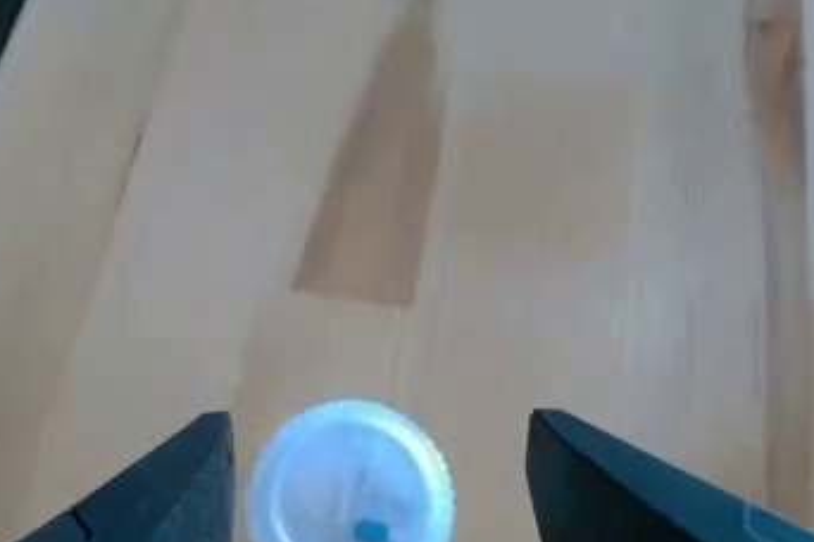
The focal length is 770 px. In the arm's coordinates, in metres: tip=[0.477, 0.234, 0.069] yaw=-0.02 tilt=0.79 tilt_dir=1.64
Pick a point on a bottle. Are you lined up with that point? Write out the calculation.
Bottle: at (353, 509)
Spot straight below the gripper: (396, 519)
Gap right in the image ≈ -0.010 m
Gap up in the image ≈ 0.002 m
Image right, in the arm's axes = (cos(yaw), sin(yaw)) = (cos(-0.02), sin(-0.02)) = (1.000, -0.020)
Image up, in the arm's axes = (-sin(yaw), cos(yaw)) = (0.020, 1.000)
Move = gap right * image right + gap up * image up = -0.010 * (1.000, -0.020) + 0.002 * (0.020, 1.000) = (-0.010, 0.002) m
Goal = tip + move = (0.477, 0.234) + (-0.010, 0.002) = (0.467, 0.236) m
Length of the move = sqrt((-0.010)^2 + 0.002^2) = 0.010 m
Lined up (within 0.02 m)? 0.010 < 0.02, so yes
